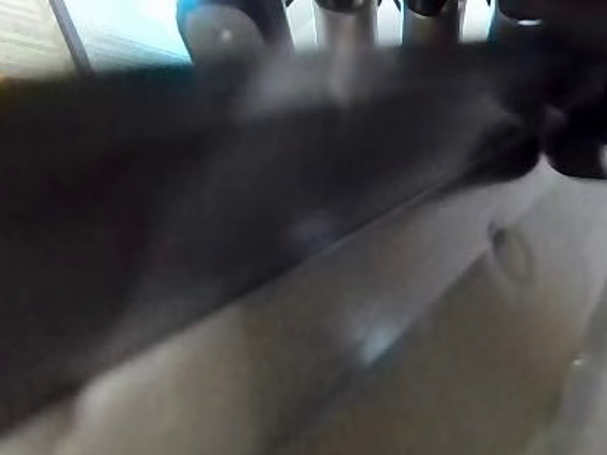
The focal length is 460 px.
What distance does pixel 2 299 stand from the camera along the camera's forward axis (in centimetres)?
11.1

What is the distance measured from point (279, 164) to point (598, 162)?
3.81 inches

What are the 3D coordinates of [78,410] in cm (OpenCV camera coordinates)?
(-4.3, 3.6, 10.1)

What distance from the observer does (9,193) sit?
111mm

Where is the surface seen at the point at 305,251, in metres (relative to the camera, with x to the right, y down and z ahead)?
(0.001, 0.006, 0.114)

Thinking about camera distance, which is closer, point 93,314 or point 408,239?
point 93,314

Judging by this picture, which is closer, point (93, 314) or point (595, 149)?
point (93, 314)

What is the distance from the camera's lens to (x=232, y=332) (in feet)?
0.328

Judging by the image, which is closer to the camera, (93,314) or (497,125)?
(93,314)

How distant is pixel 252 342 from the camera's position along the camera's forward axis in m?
0.101

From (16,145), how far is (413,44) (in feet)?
0.293

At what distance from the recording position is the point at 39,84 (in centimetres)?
9.1

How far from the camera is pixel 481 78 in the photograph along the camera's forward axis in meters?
0.119

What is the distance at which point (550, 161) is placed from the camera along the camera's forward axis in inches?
5.53

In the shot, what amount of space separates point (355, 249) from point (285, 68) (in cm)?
4.8

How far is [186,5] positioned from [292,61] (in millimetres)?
66

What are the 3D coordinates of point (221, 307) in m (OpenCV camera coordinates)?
(-0.017, 0.017, 0.101)

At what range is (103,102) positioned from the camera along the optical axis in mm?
94

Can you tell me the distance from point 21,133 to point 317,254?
67 millimetres

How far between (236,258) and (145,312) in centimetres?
2.0

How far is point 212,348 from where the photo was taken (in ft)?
0.321
